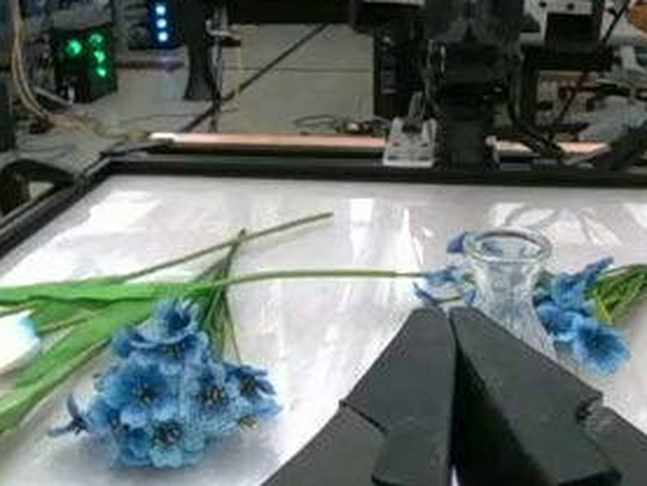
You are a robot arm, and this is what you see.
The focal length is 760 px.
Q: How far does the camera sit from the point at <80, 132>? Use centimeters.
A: 436.6 centimeters
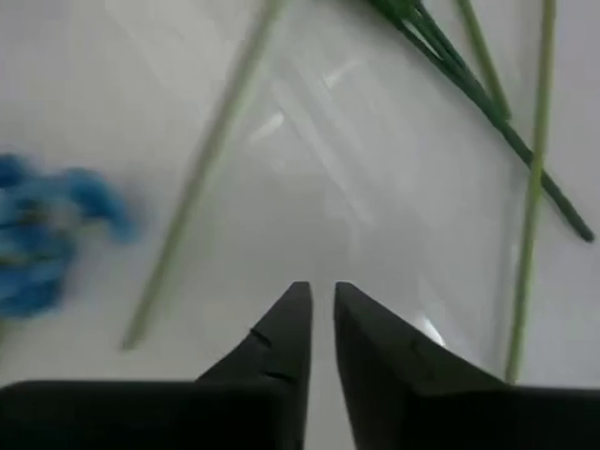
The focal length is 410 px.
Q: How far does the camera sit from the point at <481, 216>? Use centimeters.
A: 17.5 centimeters
